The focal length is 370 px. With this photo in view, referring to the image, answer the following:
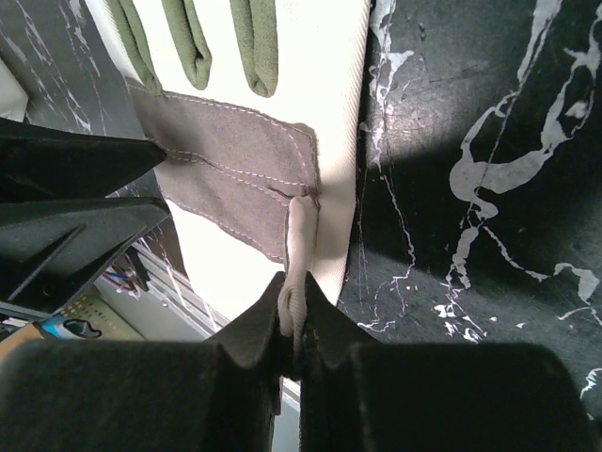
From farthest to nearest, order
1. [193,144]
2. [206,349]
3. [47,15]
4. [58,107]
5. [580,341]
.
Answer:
[58,107]
[47,15]
[193,144]
[580,341]
[206,349]

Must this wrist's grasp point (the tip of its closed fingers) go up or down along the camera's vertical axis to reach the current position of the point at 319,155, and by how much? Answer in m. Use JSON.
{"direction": "up", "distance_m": 0.045}

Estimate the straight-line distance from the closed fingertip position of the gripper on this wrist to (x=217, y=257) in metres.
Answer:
0.097

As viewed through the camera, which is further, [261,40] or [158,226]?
[158,226]

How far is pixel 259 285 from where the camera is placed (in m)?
0.216

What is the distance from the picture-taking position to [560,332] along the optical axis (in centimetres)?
11.2

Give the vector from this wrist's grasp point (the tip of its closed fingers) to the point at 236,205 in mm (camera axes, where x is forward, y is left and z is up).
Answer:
(35, 30, 32)

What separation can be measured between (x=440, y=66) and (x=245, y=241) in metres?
0.134

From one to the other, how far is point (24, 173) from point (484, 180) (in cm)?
20.3

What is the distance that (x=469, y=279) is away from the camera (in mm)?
123

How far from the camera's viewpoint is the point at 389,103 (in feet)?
0.345

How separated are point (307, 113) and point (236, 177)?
0.060 meters

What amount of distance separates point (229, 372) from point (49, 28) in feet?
0.897

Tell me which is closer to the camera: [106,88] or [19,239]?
[19,239]

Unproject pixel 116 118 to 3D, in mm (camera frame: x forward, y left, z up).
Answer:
(232, 118, 71)

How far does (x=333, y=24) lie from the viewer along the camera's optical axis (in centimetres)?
9.7

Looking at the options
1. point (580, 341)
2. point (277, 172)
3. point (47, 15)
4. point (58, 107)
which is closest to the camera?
point (580, 341)

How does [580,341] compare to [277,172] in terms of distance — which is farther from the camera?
[277,172]

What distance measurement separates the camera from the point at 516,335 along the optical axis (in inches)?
4.85

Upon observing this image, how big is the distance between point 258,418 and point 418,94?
8.6cm

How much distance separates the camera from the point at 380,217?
0.437ft

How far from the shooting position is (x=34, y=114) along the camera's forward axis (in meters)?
0.347

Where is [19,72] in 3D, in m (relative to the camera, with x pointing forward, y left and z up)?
(0.306, 0.237, 0.132)

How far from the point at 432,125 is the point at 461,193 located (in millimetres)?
22

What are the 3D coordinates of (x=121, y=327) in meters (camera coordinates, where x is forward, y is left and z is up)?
(0.738, 0.363, -0.196)

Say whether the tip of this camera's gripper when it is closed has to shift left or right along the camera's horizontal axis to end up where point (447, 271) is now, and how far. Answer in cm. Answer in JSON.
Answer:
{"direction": "right", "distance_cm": 5.3}

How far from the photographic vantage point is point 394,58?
0.318 feet
